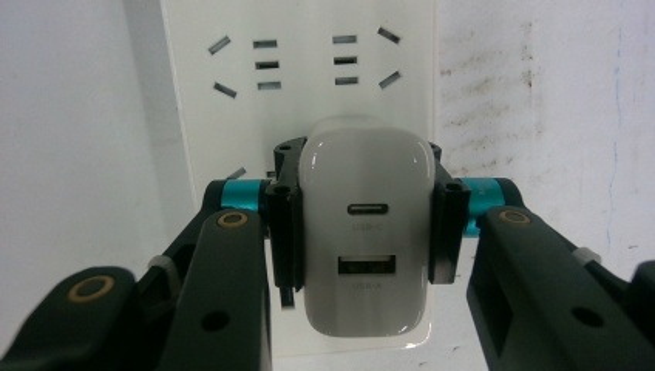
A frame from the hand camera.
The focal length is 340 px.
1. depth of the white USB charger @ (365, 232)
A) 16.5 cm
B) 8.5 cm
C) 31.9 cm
B
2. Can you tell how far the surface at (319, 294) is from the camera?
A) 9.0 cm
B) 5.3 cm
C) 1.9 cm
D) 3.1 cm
A
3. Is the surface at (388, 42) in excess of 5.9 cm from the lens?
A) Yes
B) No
A
